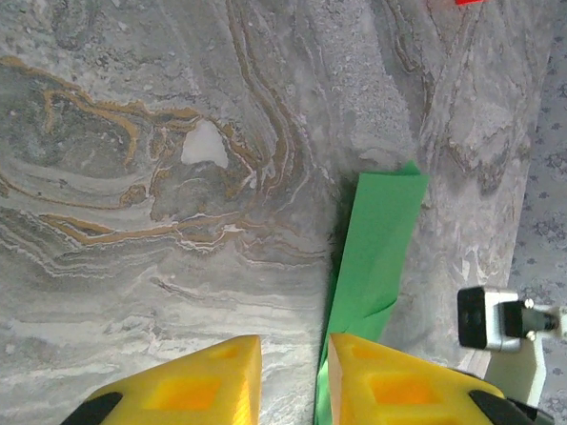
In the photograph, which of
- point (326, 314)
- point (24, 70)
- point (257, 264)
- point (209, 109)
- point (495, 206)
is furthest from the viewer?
point (495, 206)

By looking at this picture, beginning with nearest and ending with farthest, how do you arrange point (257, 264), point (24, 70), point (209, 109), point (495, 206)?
point (24, 70) → point (209, 109) → point (257, 264) → point (495, 206)

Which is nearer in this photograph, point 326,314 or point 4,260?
point 4,260

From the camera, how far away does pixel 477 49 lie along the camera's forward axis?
33.4 centimetres

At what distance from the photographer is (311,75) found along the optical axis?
0.597 ft

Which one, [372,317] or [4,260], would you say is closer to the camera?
[4,260]

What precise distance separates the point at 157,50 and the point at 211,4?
0.097ft

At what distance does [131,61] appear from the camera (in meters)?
0.12

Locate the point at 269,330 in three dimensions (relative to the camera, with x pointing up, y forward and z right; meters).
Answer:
(-0.060, 0.189, -0.007)

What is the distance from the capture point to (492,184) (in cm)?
43.5

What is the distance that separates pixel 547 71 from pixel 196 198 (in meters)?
0.71

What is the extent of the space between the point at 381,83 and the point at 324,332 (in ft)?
0.51

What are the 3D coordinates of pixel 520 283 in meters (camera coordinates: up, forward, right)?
(-0.126, 0.652, 0.421)

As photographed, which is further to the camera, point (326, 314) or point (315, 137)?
point (326, 314)

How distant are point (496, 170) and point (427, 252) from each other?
0.19 m

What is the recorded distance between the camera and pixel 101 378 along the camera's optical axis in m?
0.13

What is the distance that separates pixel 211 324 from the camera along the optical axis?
161 mm

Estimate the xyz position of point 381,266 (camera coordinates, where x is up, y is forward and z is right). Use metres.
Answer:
(-0.038, 0.260, 0.068)

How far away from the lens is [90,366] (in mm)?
126

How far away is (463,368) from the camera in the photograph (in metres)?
0.47

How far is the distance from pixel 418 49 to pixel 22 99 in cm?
24.0

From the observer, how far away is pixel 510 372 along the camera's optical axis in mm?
235

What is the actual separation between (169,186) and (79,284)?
44 mm
